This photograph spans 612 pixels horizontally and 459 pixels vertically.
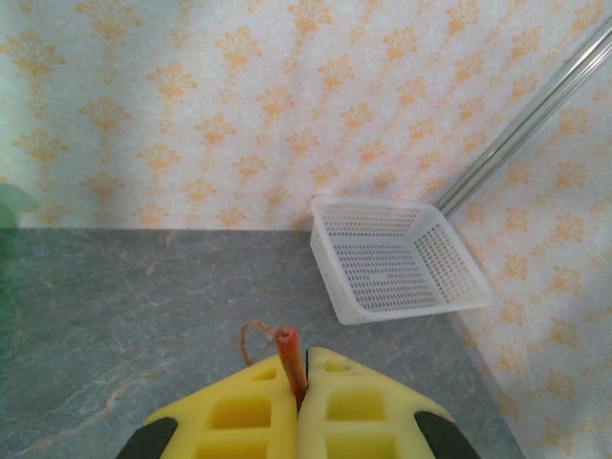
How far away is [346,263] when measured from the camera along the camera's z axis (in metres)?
0.778

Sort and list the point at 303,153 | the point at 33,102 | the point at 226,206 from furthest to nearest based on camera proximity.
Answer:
the point at 226,206, the point at 303,153, the point at 33,102

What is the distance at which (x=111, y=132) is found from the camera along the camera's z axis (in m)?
0.493

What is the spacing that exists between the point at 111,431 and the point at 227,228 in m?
0.376

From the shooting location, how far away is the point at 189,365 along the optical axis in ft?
1.755

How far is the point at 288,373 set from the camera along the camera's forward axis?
70 millimetres

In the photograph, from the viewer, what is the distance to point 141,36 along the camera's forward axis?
41.4cm

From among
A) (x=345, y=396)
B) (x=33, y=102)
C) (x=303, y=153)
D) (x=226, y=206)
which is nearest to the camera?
(x=345, y=396)

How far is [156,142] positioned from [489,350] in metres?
0.762

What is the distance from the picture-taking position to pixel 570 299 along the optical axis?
65.8 cm

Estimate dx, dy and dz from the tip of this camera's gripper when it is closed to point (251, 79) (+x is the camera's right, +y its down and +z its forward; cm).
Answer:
(-6.7, -23.4, 40.3)

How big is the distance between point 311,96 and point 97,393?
0.489 metres

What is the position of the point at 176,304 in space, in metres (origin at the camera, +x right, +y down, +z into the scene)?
(-0.195, 0.116, 0.586)

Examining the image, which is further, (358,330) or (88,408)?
(358,330)

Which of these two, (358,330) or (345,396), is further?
(358,330)

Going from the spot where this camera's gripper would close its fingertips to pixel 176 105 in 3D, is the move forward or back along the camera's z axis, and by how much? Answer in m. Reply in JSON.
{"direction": "forward", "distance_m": 0.399}

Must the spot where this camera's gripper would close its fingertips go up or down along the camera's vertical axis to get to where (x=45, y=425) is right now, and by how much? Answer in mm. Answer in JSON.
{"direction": "down", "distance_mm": 190}

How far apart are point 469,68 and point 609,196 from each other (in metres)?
0.311

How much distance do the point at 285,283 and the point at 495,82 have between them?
19.75 inches

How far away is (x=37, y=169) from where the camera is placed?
0.502 metres

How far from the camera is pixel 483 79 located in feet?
2.019

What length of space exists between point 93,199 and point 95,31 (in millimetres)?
259

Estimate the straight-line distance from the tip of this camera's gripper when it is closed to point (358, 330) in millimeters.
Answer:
625

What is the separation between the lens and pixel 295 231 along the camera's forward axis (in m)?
0.791

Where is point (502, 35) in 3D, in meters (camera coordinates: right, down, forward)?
(0.300, -0.290, 0.556)

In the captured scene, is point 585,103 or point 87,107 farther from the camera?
point 585,103

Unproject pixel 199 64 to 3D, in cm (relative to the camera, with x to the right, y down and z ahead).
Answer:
(-12.5, -20.3, 45.8)
